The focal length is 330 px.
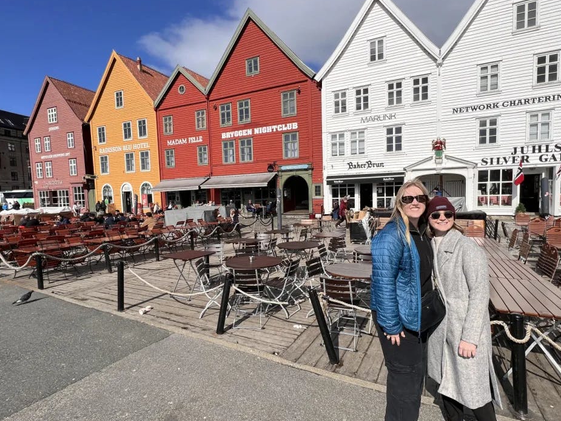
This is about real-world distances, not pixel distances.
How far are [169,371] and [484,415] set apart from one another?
11.0ft

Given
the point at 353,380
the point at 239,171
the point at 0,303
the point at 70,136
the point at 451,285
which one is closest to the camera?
the point at 451,285

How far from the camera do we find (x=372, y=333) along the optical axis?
4.77 metres

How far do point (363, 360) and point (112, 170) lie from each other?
3412 cm

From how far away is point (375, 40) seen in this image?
21.1 m

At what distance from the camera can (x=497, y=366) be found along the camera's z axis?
3.69m

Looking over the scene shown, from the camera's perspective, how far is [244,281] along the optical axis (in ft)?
19.2

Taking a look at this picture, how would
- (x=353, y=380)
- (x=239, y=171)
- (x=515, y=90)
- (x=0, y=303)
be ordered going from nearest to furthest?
(x=353, y=380) < (x=0, y=303) < (x=515, y=90) < (x=239, y=171)

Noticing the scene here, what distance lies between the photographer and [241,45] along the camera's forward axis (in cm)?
2591

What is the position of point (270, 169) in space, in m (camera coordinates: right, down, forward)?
(-0.55, -2.39, 19.12)

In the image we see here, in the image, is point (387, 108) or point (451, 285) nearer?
point (451, 285)

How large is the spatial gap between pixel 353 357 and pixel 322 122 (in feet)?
67.8

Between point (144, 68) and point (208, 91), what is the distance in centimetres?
1097

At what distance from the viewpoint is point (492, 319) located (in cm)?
430

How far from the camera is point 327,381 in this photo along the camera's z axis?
361 cm

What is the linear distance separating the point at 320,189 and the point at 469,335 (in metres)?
21.4

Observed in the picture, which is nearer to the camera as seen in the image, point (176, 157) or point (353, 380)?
point (353, 380)

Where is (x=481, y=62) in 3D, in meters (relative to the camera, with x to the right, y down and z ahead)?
(11.62, -8.55, 18.52)

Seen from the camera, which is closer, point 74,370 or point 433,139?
point 74,370

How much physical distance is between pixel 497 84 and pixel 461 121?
2595 millimetres

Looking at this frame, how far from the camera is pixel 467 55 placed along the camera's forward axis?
61.8 feet

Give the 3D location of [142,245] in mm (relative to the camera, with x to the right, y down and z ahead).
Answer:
(-4293, 1095, 10296)

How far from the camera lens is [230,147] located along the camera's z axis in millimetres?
27012
